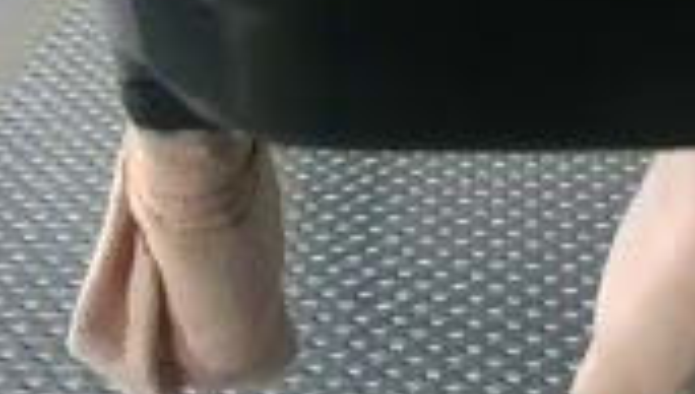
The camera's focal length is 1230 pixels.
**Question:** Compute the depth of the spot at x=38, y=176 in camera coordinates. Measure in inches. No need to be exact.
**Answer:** 30 inches.

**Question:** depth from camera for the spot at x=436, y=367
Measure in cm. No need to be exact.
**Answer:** 62 centimetres.

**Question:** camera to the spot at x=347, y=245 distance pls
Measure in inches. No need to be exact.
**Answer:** 28 inches.

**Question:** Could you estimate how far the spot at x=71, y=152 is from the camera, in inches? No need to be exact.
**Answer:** 31 inches.

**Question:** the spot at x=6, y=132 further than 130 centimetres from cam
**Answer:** No.

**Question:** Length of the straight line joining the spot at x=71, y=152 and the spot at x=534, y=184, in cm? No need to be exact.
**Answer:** 29 centimetres.

